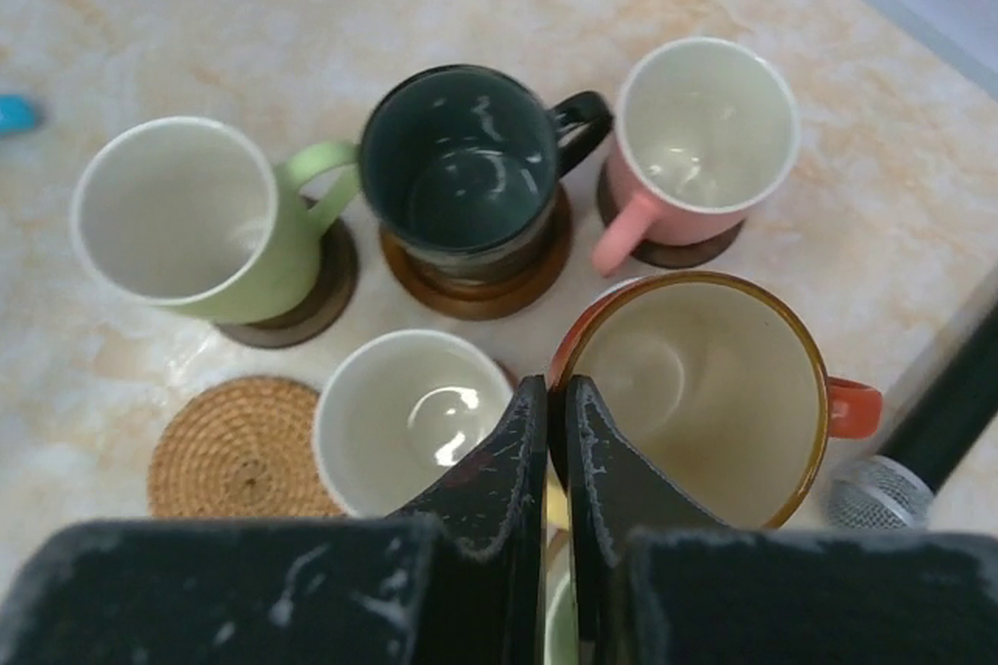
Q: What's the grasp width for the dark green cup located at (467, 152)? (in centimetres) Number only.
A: 9.2
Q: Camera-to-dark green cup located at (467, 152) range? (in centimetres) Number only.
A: 35.6
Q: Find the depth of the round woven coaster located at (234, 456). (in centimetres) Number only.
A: 35.6
